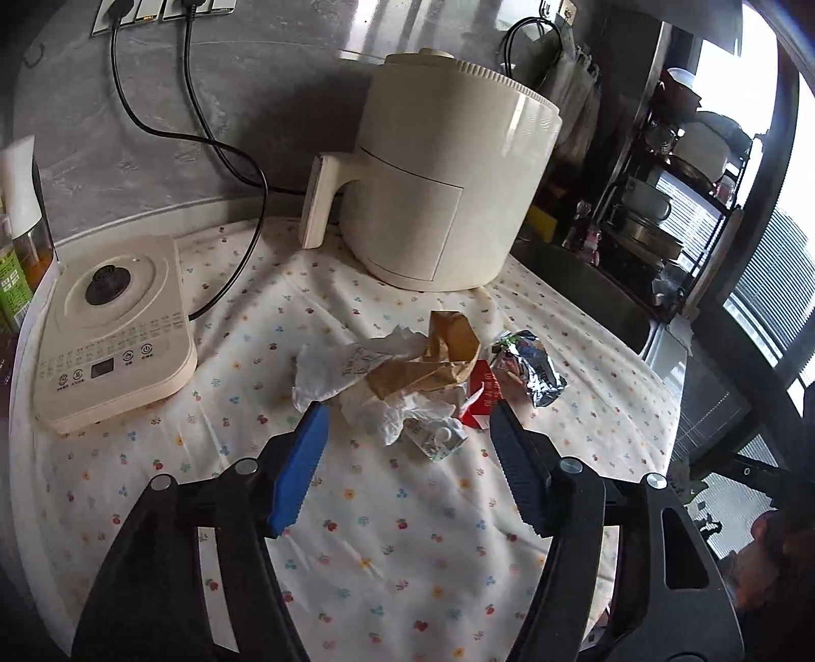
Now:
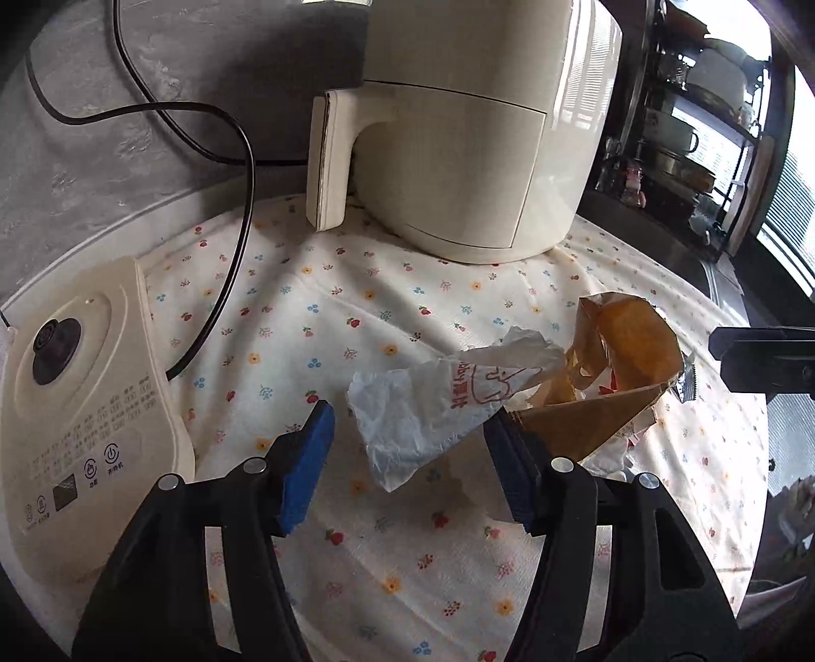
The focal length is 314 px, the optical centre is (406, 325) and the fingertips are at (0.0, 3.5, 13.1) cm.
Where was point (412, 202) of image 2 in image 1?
[369, 239]
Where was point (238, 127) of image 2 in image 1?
[259, 168]
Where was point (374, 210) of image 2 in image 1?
[346, 239]
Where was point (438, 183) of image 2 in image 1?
[387, 229]
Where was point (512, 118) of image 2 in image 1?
[436, 191]
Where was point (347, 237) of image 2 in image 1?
[322, 256]
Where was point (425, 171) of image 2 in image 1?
[380, 219]
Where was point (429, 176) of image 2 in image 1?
[382, 223]
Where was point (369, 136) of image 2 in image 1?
[350, 187]
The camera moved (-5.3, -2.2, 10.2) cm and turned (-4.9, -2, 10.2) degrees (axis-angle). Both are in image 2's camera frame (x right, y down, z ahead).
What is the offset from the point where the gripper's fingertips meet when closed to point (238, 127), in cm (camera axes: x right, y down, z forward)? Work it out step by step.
Same point in image 1: (259, 168)
Lens distortion: too large to triangulate
Estimated depth ≈ 14.1 cm
Right of the camera ≈ -10.2 cm
Down from the camera ≈ -12.0 cm
From the fingertips = (right, down, depth) - fingertips = (-10.2, -12.0, 14.1) - (0.0, 3.5, 13.1) = (-10.2, -15.5, 1.0) cm
Between the fingers? no
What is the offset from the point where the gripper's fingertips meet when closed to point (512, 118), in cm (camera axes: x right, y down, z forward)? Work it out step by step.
Same point in image 1: (436, 191)
Lens distortion: too large to triangulate
Estimated depth ≈ 15.5 cm
Right of the camera ≈ 6.5 cm
Down from the camera ≈ -12.8 cm
From the fingertips = (right, down, depth) - fingertips = (6.5, -12.8, 15.5) - (0.0, 3.5, 13.1) = (6.5, -16.3, 2.4) cm
Between the fingers? no
